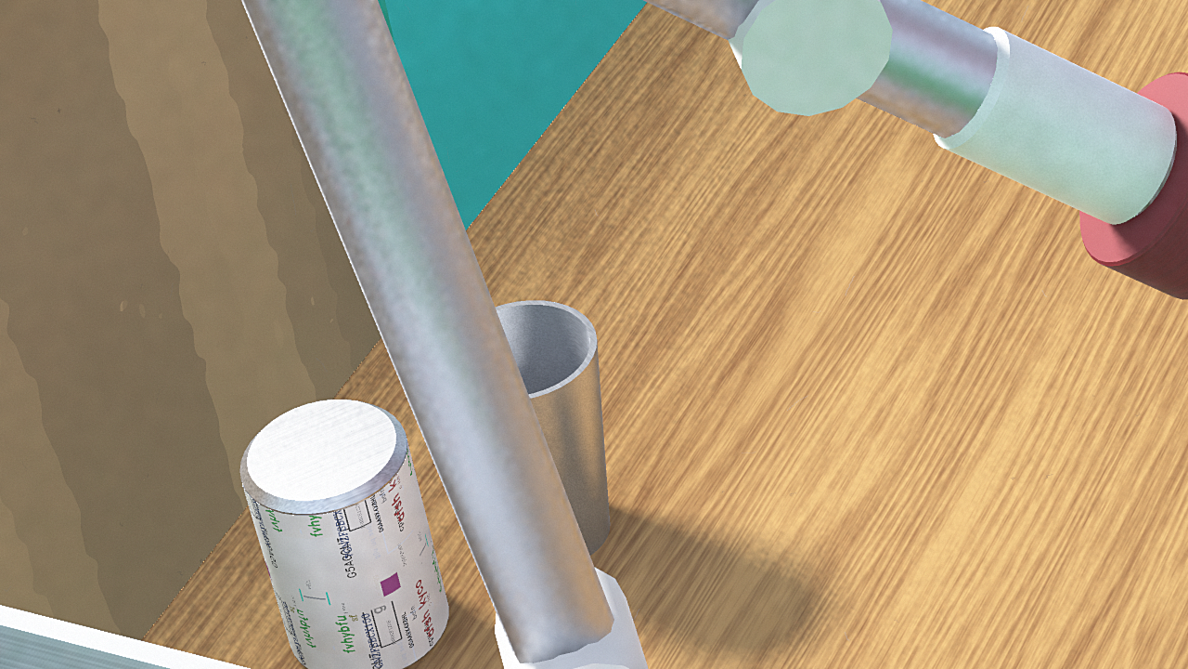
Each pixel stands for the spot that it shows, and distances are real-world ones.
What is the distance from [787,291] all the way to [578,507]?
211 mm

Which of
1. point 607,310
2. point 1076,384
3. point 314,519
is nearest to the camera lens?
point 314,519

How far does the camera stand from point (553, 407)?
136.7 cm

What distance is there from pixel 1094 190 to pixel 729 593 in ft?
1.22

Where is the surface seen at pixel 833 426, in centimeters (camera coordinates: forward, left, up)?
(148.3, -11.4, -4.3)

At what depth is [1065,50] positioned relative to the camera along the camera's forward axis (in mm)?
1694

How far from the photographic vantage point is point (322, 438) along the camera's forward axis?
1.36 m

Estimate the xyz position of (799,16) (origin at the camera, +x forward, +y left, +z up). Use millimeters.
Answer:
(1032, -68, 105)

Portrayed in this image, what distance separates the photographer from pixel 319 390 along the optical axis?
6.872 ft

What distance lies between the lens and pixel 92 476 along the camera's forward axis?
6.150ft

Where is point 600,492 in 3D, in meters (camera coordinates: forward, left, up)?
(1.423, -0.003, -0.072)

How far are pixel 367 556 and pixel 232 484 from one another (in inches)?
26.91

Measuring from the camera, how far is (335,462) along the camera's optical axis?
1346 millimetres

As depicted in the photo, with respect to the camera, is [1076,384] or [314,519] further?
[1076,384]

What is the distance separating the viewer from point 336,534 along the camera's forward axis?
1336mm

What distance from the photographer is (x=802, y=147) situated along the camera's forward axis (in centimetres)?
166.1

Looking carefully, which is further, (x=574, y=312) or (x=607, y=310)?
(x=607, y=310)

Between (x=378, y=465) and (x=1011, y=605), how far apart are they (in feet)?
0.94

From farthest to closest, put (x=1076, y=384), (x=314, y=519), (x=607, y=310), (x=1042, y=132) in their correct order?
(x=607, y=310), (x=1076, y=384), (x=314, y=519), (x=1042, y=132)

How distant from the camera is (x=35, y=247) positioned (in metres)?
1.78

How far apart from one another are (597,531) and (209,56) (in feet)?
1.93

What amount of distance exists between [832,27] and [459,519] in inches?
9.03
